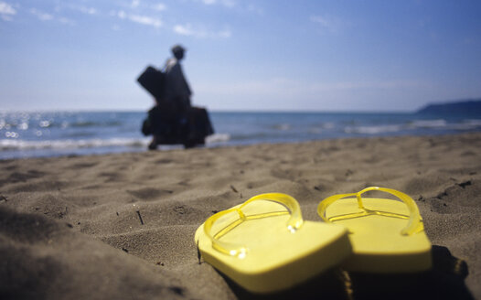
To fit around the yellow flip flop at pixel 270,244, the fingers should spread 101 mm.
